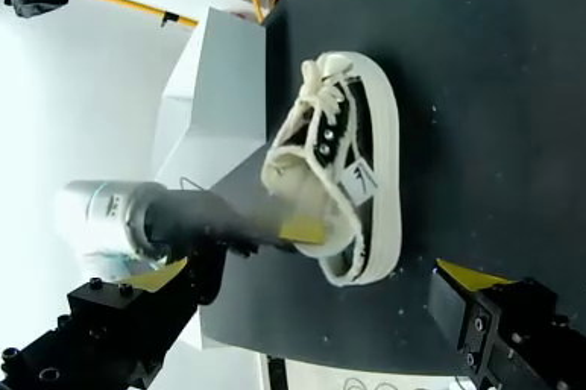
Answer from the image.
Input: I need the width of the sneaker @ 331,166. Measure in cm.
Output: 14.0
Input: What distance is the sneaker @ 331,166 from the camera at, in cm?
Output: 28.8
